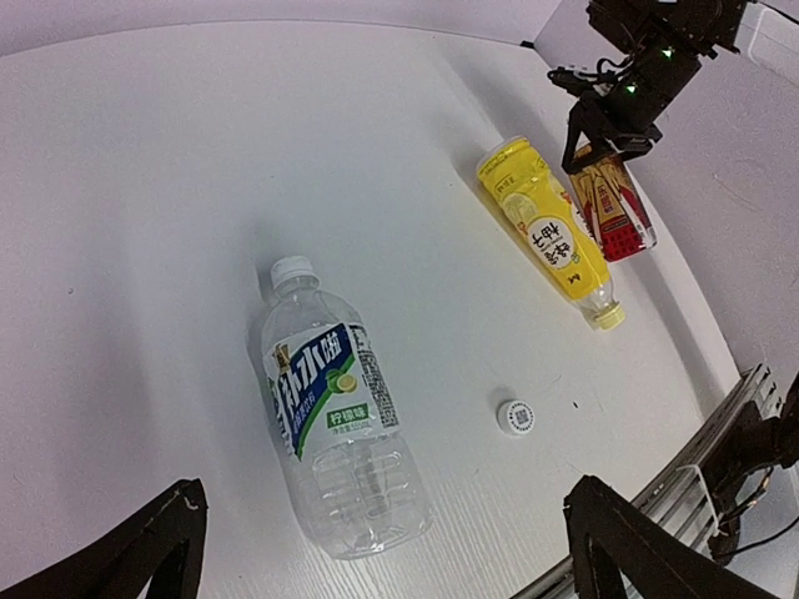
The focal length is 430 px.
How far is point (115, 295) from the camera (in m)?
0.273
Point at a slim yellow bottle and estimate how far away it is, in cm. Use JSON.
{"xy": [542, 231], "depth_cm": 39.4}
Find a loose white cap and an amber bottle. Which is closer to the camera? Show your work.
Loose white cap: at (516, 416), depth ≈ 32.5 cm
Amber bottle: at (612, 206), depth ≈ 42.0 cm
Comparison: 32.5 < 42.0
Closer to the camera: loose white cap
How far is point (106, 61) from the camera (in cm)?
37.0
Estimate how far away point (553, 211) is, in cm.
38.6
